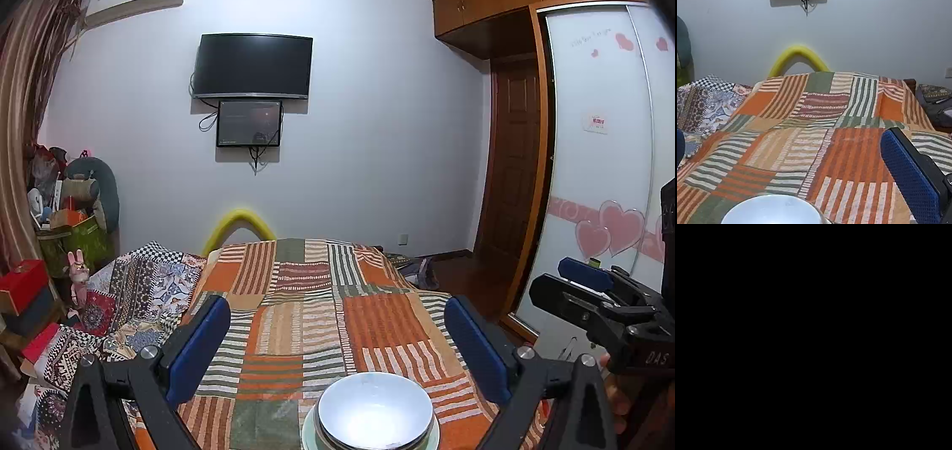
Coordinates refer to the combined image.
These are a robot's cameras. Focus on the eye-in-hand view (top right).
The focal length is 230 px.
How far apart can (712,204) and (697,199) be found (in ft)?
0.153

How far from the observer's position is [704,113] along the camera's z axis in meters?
1.059

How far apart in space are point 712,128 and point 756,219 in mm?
696

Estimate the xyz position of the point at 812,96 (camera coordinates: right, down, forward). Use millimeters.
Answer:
(-8, -62, 945)

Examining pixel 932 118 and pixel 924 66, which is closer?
pixel 932 118

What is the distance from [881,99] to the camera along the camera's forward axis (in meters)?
0.838

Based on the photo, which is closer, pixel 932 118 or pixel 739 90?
pixel 739 90

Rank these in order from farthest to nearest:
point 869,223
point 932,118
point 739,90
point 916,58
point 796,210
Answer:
point 916,58, point 932,118, point 739,90, point 869,223, point 796,210

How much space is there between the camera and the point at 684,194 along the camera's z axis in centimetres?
48.1

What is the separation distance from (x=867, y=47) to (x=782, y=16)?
678 millimetres

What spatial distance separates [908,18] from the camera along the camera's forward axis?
5.080ft

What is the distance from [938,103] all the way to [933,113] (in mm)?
79

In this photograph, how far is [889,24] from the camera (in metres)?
1.582

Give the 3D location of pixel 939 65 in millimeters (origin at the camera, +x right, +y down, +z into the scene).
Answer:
(1038, -328, 1709)

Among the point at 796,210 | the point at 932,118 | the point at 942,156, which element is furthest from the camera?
the point at 932,118

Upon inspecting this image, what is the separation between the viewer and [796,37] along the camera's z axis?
5.496 ft

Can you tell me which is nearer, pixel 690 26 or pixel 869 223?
pixel 869 223

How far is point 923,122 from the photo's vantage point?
801 millimetres

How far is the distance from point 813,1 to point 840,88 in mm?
907

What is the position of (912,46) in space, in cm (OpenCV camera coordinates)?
(77.0, -47.0, 164.9)

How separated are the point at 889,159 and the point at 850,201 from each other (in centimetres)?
35.3

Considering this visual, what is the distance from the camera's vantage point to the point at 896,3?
4.925 ft

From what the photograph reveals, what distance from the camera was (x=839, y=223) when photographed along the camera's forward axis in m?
0.396
